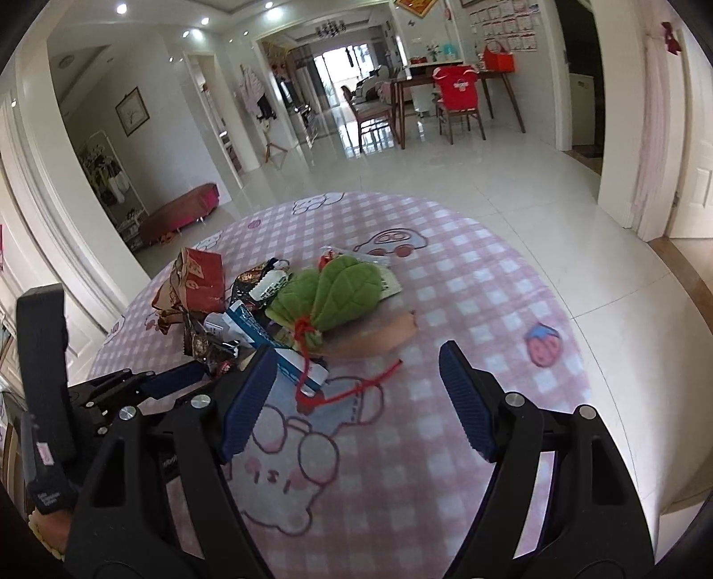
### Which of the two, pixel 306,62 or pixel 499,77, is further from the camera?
Pixel 306,62.

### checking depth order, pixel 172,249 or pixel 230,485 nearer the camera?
Pixel 230,485.

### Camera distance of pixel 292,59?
About 413 cm.

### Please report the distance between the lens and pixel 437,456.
About 12 cm.

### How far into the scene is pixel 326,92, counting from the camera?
About 463 cm.

